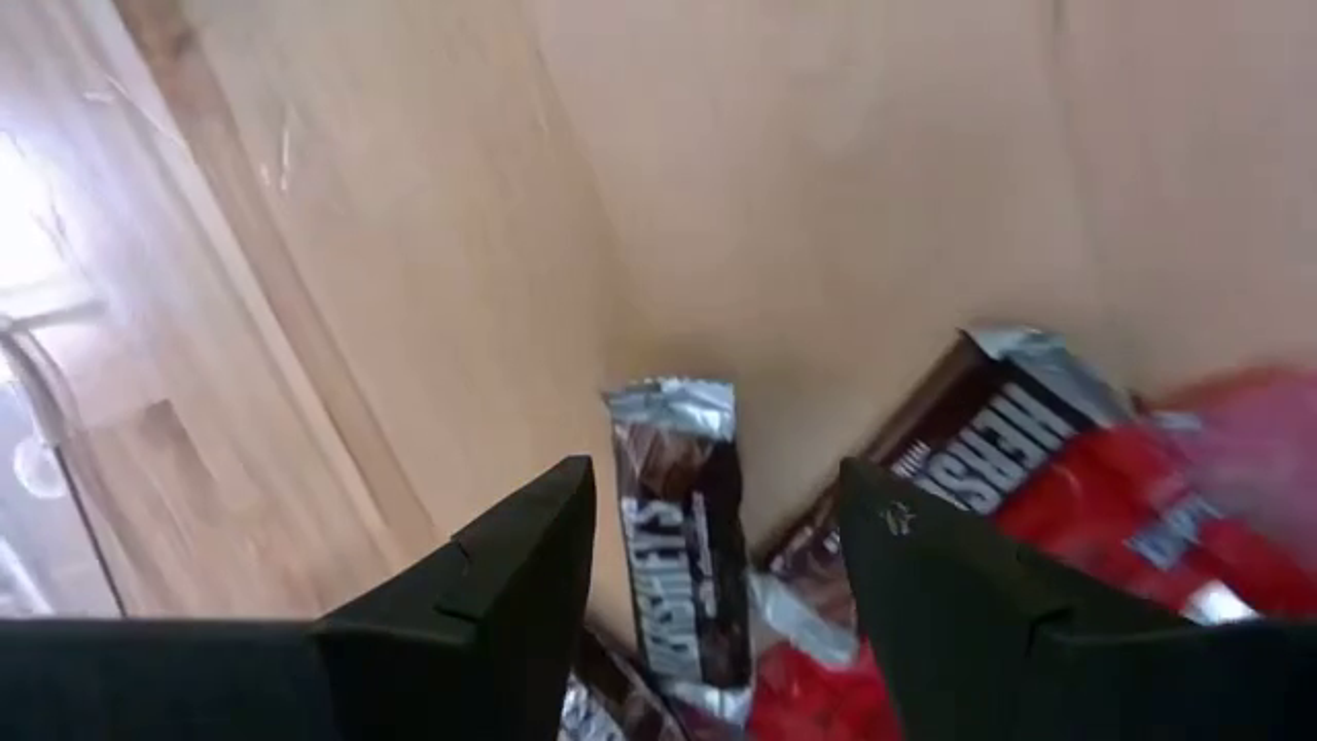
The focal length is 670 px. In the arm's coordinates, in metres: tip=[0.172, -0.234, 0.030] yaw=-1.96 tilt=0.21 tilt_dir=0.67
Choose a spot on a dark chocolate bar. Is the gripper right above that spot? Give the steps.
Dark chocolate bar: at (673, 412)
Where the gripper would land: (738, 431)
Error right in the picture ≈ -0.013 m
Error up in the picture ≈ 0.003 m
Picture right, in the arm's axes = (cos(yaw), sin(yaw)) = (cos(-1.96), sin(-1.96)) = (-0.379, -0.925)
Picture up, in the arm's axes = (-sin(yaw), cos(yaw)) = (0.925, -0.379)
Move = error right * picture right + error up * picture up = -0.013 * (-0.379, -0.925) + 0.003 * (0.925, -0.379) = (0.008, 0.011) m
Goal = tip + move = (0.172, -0.234) + (0.008, 0.011) = (0.180, -0.223) m
Distance to move = sqrt(0.008^2 + 0.011^2) = 0.014 m
Lined up (within 0.02 m)? 0.014 < 0.02, so yes
